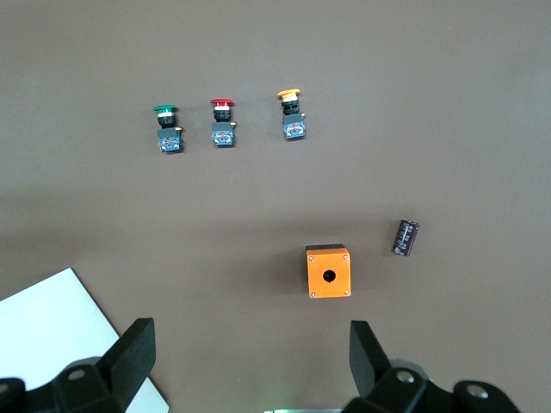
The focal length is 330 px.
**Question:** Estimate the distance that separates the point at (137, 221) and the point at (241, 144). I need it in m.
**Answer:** Roughly 0.247 m.

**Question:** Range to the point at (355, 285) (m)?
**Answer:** Roughly 0.640 m.

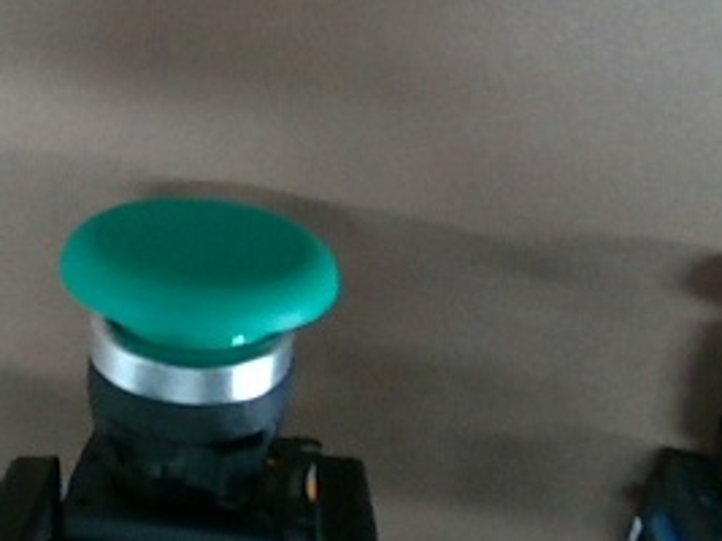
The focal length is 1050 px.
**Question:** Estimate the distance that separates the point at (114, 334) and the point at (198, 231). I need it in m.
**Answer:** Roughly 0.020 m.

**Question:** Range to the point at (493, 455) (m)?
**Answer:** Roughly 0.196 m.

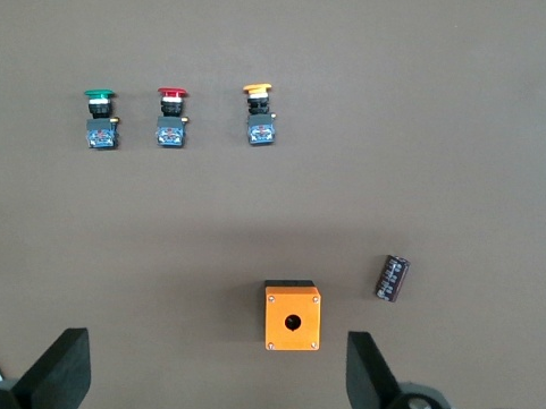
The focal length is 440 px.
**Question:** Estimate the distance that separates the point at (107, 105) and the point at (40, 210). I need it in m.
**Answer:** Roughly 0.185 m.

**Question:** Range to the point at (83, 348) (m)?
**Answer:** Roughly 0.143 m.

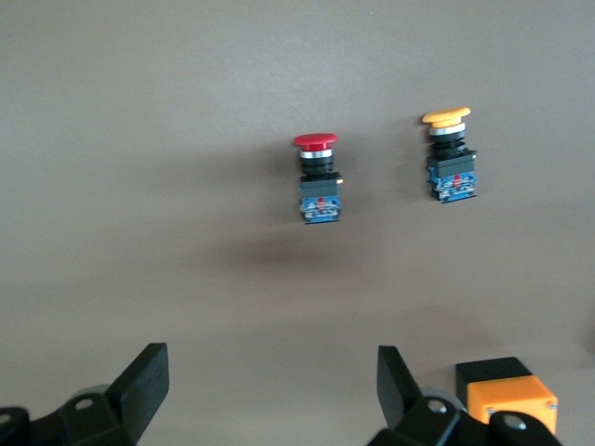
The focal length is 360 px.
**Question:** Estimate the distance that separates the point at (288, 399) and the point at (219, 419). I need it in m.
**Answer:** Roughly 0.087 m.

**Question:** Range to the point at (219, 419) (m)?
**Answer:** Roughly 0.423 m.

